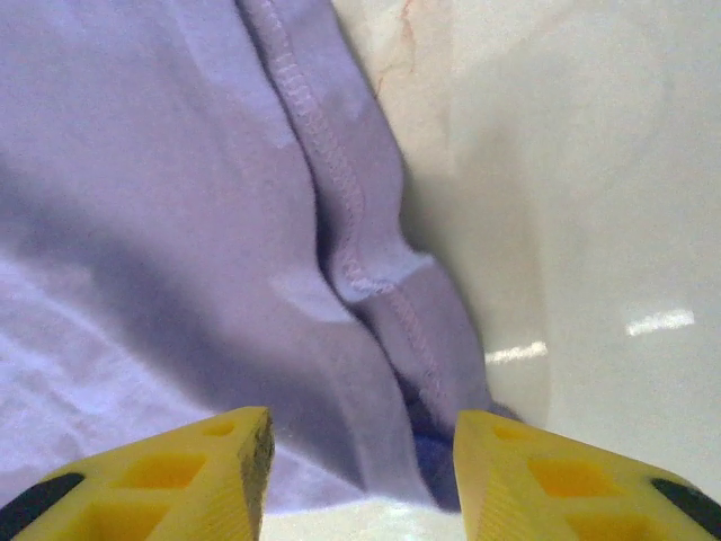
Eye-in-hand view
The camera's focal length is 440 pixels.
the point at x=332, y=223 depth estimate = 13.3 centimetres
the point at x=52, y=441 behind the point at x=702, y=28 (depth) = 11.2 centimetres
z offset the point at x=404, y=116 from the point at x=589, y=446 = 4.6 centimetres
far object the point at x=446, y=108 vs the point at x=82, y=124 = the point at x=82, y=124
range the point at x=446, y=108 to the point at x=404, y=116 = 1.1 centimetres
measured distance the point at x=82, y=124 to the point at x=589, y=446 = 16.7 centimetres
